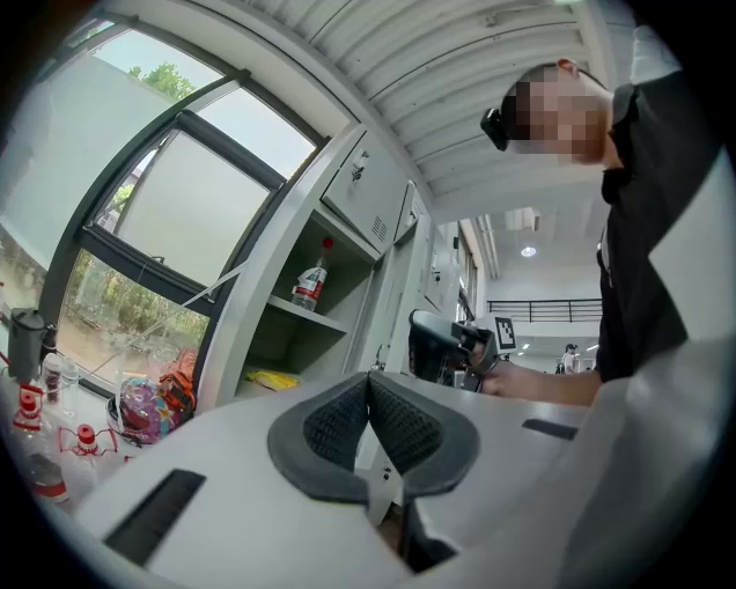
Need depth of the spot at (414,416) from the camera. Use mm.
69 mm.
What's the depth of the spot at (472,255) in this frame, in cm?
530.4 cm.
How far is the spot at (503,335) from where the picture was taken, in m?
0.226 m.
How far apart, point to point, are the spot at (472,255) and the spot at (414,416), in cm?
646.0 cm.
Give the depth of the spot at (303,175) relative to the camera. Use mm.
865 mm.
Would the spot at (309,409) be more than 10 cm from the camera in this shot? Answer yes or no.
No.
